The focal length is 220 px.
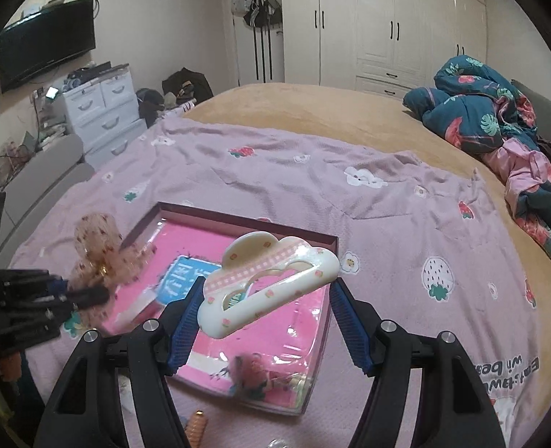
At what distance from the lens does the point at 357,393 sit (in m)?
0.174

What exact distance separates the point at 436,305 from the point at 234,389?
27.0cm

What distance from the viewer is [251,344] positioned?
22.5 cm

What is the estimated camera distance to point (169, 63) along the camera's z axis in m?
1.644

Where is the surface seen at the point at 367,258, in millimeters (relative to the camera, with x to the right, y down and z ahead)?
(132, 50, 298)

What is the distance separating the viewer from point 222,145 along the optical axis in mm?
538

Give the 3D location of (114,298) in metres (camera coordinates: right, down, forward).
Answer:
(-0.146, 0.068, 0.155)

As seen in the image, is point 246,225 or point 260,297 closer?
point 260,297

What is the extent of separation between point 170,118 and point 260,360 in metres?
0.832

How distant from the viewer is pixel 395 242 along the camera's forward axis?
0.313 metres

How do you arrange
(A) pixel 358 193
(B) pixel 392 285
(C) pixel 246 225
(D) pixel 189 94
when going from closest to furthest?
(B) pixel 392 285 < (C) pixel 246 225 < (A) pixel 358 193 < (D) pixel 189 94

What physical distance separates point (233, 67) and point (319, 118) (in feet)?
9.144

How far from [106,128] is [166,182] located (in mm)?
1134

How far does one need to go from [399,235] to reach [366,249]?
0.240 feet

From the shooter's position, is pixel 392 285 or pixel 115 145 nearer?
pixel 392 285

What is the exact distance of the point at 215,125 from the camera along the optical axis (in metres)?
0.642

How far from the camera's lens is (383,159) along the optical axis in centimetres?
45.9

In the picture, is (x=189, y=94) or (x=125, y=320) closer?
(x=125, y=320)

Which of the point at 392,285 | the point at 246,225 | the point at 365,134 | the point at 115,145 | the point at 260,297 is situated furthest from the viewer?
the point at 115,145

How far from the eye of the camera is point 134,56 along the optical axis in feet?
4.017

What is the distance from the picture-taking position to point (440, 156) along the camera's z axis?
592mm

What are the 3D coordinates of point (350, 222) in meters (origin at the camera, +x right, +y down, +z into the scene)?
(0.123, -0.003, 0.348)

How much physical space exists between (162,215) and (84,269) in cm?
22.9
